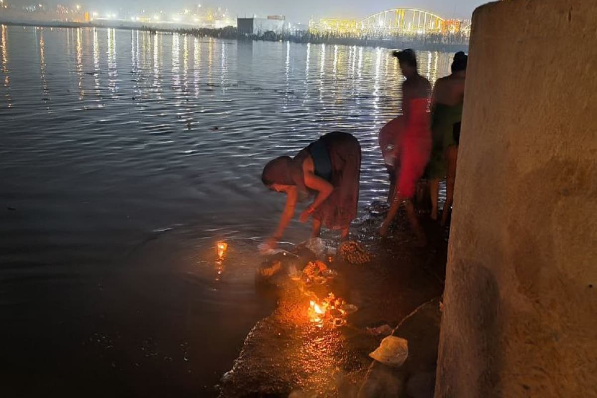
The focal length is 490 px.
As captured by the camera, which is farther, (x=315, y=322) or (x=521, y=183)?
(x=315, y=322)

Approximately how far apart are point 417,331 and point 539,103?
2.30 m

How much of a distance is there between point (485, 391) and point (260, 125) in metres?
12.6

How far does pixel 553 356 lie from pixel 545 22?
113 centimetres

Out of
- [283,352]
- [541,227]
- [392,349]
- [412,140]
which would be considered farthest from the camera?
[412,140]

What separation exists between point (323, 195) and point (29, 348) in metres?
3.03

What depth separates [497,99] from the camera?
1829 millimetres

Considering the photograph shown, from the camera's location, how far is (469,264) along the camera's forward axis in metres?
2.08

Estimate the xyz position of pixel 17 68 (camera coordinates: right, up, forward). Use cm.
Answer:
(-1443, 671, 2492)

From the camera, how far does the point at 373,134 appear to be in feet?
45.4

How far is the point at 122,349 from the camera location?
4055 millimetres

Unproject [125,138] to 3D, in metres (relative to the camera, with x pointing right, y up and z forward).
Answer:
(-4.18, 1.47, 11.73)

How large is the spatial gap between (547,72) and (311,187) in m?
3.56

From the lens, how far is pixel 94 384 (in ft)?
12.1

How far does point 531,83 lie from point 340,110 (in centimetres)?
1619

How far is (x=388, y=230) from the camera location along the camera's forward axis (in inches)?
257

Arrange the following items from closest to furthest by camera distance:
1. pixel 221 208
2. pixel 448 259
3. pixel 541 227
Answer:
pixel 541 227, pixel 448 259, pixel 221 208

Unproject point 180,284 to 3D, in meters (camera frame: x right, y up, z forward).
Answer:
(-1.24, -0.91, 5.12)

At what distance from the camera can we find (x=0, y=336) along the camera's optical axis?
4.23 metres

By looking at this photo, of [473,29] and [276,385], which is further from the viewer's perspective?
[276,385]

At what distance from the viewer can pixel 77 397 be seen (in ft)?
11.7

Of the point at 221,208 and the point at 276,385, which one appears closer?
the point at 276,385

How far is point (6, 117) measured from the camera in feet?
43.6
